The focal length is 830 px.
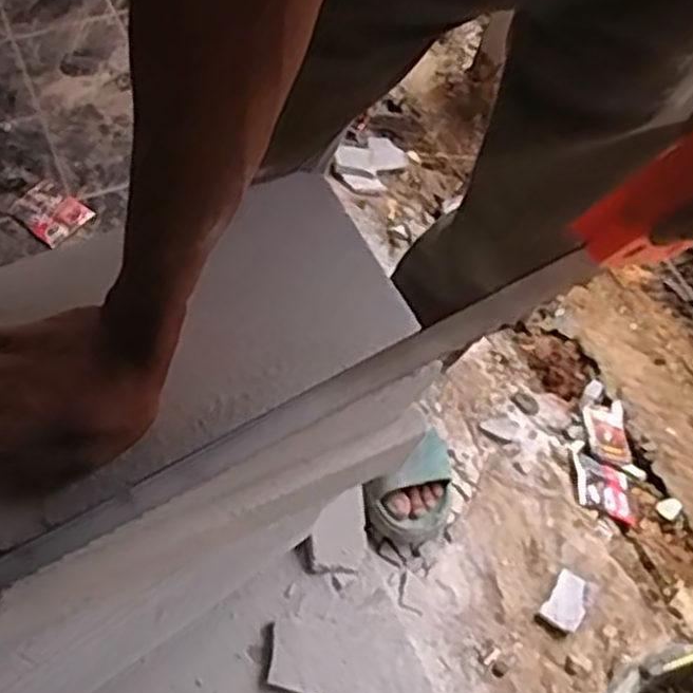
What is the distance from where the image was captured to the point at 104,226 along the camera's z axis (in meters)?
1.242

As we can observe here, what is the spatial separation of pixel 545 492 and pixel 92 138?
0.881 meters

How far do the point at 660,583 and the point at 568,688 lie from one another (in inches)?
10.21

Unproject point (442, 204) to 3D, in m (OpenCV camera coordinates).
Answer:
(0.169, -0.262, 1.535)

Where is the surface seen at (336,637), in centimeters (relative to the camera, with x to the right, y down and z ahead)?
(-1.7, 34.4, 103.7)

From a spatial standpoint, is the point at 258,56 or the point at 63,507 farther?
the point at 63,507

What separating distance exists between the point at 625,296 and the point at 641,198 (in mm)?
1225

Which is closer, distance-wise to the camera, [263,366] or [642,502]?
[263,366]

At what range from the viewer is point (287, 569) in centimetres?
105.9

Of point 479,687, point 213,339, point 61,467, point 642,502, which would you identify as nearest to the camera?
point 61,467

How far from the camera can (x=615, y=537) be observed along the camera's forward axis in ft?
4.205

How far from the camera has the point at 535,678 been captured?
110.4 centimetres

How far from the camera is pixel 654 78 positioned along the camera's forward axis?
0.575 meters

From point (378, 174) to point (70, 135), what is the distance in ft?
1.824

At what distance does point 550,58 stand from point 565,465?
32.41 inches

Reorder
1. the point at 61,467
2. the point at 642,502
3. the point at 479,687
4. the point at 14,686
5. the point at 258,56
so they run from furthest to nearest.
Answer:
the point at 642,502
the point at 479,687
the point at 14,686
the point at 61,467
the point at 258,56

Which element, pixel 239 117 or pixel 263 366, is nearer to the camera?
pixel 239 117

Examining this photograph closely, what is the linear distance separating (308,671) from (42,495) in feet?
2.048

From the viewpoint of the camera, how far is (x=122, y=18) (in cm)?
145.5

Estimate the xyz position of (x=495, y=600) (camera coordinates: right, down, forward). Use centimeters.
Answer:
(18.6, 32.4, 115.1)

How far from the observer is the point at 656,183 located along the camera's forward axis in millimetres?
350

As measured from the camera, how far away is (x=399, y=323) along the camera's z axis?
1.842 ft

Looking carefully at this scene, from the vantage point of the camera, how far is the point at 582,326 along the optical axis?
149.0cm
